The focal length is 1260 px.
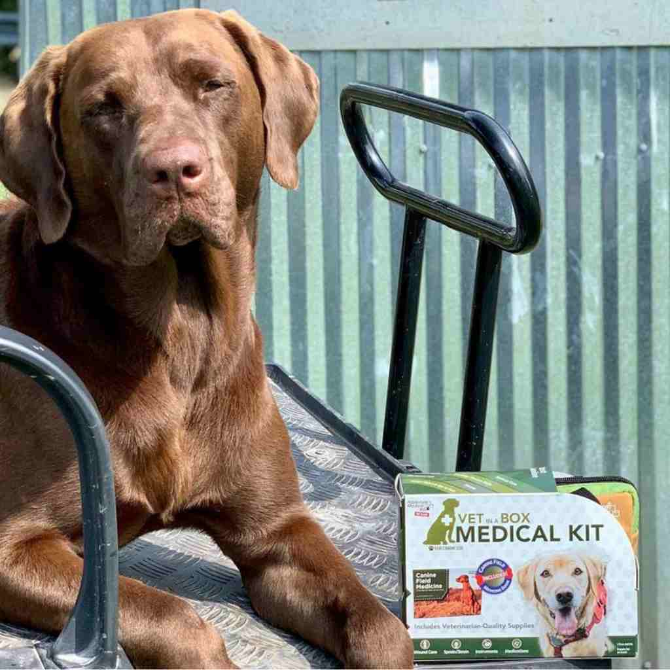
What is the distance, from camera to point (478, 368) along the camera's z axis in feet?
9.35

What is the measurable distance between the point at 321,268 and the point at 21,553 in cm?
377

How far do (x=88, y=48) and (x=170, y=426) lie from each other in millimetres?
789

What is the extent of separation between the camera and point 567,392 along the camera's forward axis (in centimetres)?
612

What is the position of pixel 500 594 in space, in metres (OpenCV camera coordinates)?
(0.29, 0.45, 2.20)

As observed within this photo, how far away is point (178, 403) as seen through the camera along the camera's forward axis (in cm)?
249

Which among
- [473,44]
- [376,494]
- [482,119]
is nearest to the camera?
[482,119]

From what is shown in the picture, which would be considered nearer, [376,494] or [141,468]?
[141,468]

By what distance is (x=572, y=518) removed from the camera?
2193 millimetres

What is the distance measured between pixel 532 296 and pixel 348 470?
2.81 m

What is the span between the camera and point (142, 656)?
2170 millimetres

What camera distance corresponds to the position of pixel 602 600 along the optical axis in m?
2.19

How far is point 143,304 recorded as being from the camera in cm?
250

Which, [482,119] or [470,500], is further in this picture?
[482,119]

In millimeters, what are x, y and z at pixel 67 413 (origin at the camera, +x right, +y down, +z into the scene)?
(-354, 103, 1666)

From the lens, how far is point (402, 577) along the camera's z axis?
2240 mm

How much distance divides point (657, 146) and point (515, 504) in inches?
161

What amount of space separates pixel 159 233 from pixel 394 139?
11.8 ft

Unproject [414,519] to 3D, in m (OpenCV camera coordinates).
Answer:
(0.14, 0.32, 2.21)

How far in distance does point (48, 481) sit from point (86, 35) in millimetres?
940

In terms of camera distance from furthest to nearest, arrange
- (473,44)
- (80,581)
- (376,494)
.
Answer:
(473,44) > (376,494) > (80,581)

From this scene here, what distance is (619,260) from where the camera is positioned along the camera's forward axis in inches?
238

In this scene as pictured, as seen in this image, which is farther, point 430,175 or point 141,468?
point 430,175
